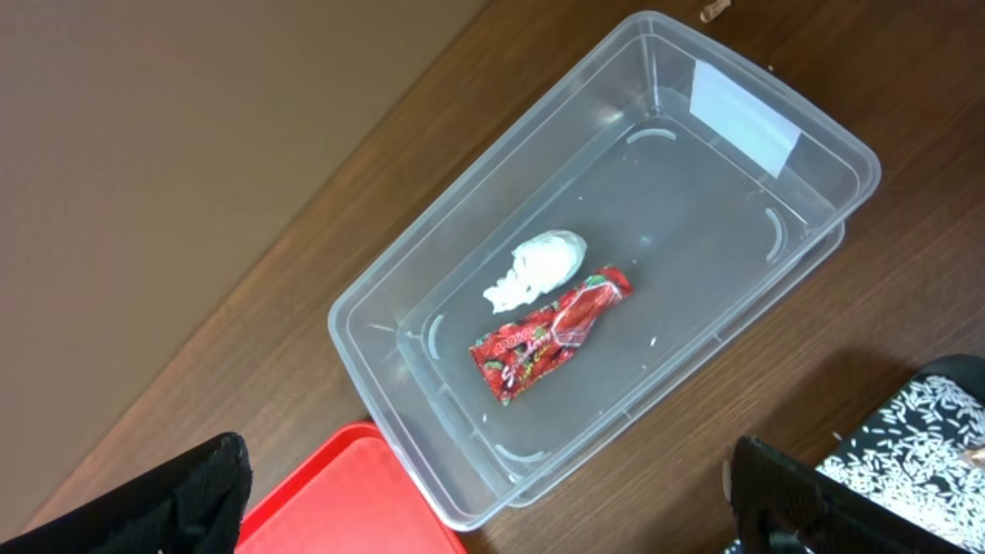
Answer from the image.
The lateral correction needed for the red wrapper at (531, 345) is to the right.
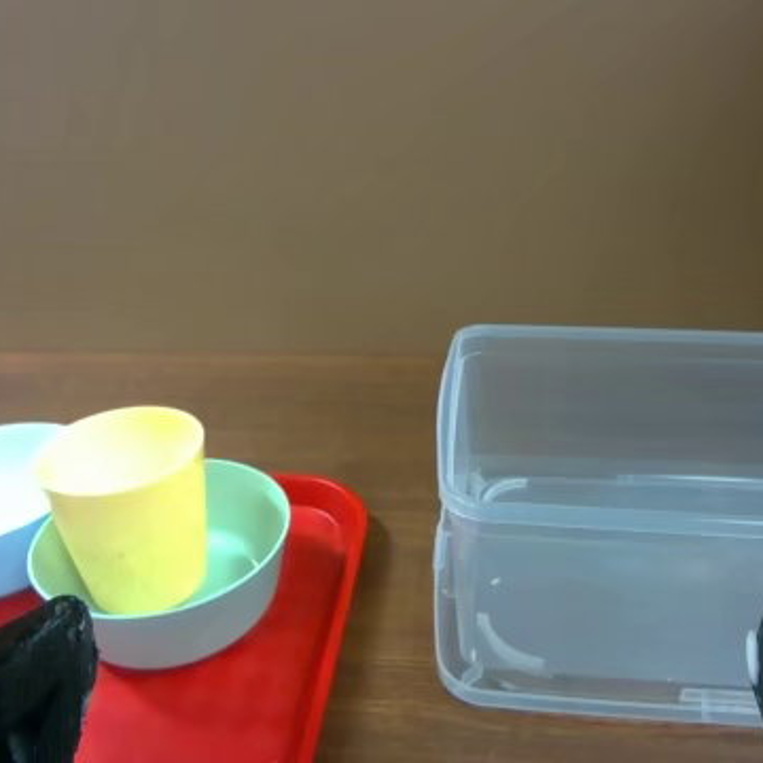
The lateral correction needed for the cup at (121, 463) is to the left.
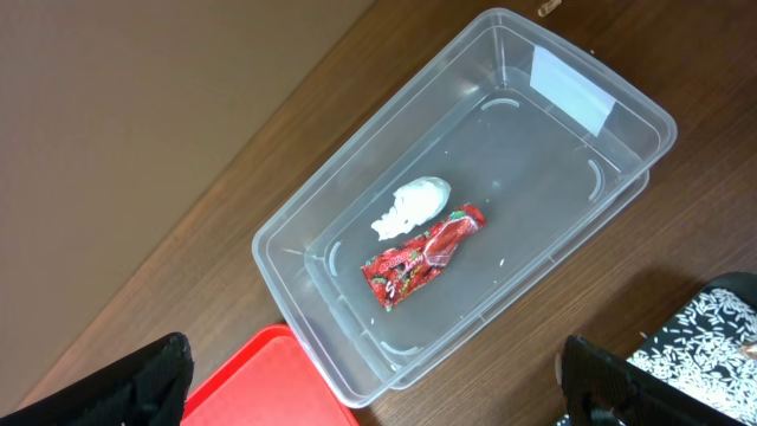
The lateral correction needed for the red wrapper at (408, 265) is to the right.
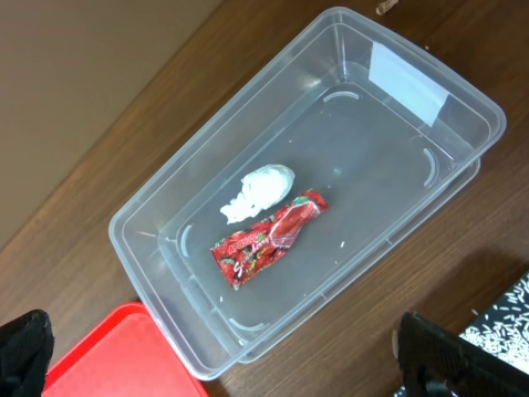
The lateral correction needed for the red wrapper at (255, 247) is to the right.
